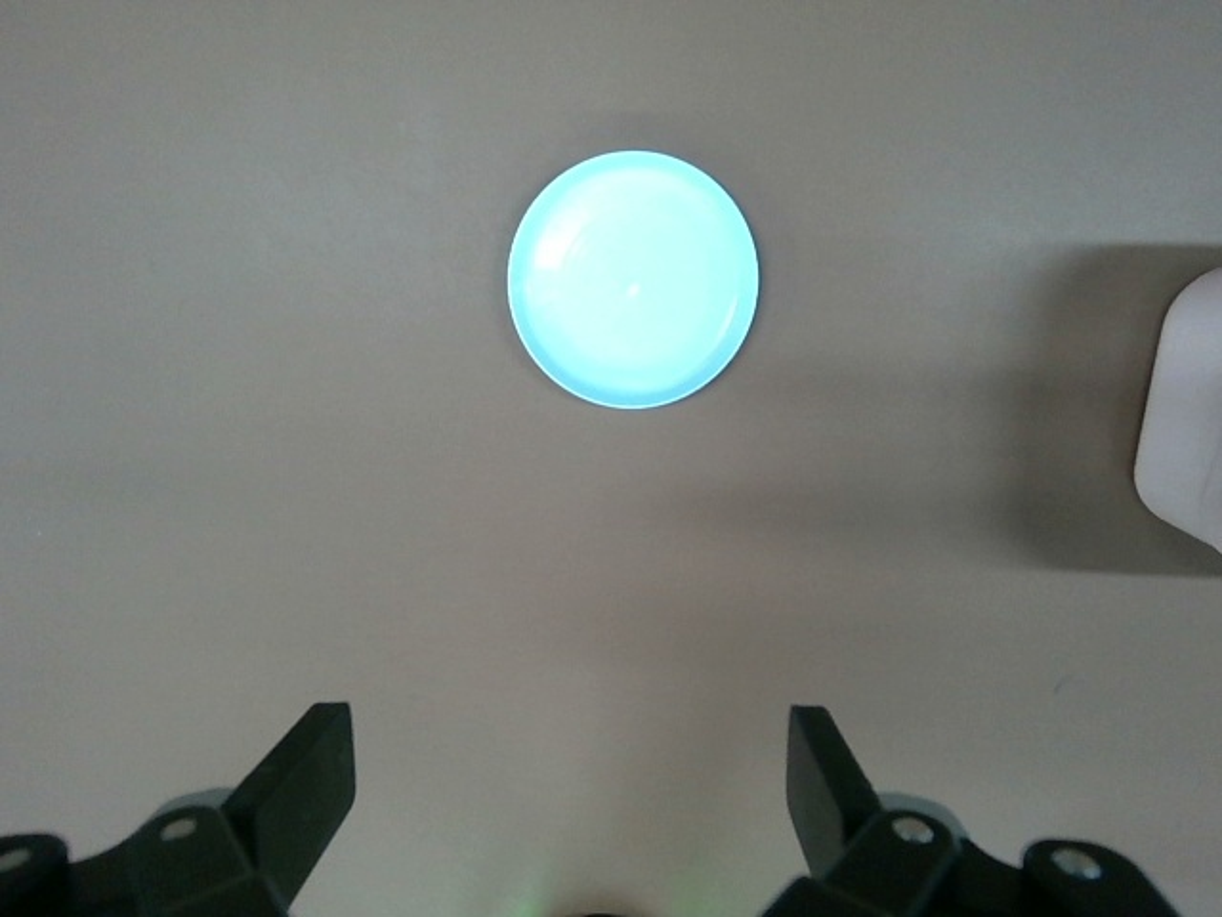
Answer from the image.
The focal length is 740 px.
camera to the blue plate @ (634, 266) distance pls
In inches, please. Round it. 22 inches, roughly.
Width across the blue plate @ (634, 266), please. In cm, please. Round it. Something like 18 centimetres.
